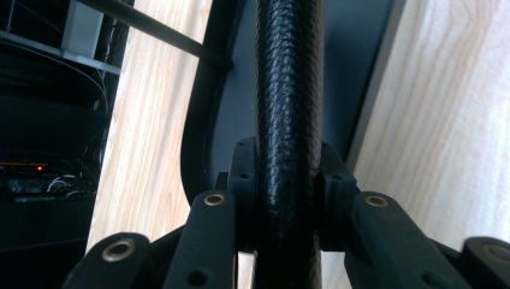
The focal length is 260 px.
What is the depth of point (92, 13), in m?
1.32
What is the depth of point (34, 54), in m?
1.46
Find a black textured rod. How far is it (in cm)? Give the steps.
Pixel: (289, 90)
Opposite edges: (256, 144), (320, 144)
Size in the image = 320 - 256 = 64 px
Real size ≈ 2.0 cm
Distance = focal length × real size / size in the image = 260 × 2.0 / 64 = 8.1 cm
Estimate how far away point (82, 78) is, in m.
1.66
